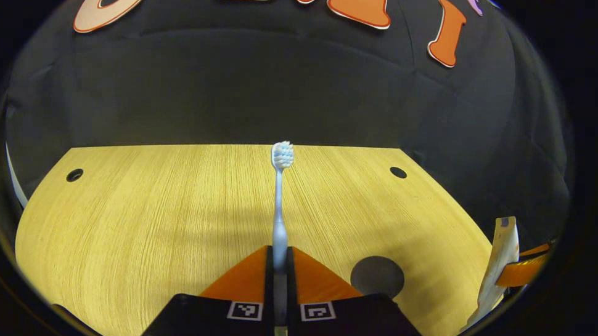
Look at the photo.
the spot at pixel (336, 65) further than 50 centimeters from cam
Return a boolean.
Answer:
False
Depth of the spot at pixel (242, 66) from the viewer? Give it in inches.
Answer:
Approximately 13.2 inches.
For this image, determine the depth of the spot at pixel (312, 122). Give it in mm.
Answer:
It's 478 millimeters away.
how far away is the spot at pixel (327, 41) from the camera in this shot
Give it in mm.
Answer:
Maybe 340 millimeters.
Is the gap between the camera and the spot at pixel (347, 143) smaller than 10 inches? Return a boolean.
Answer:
False
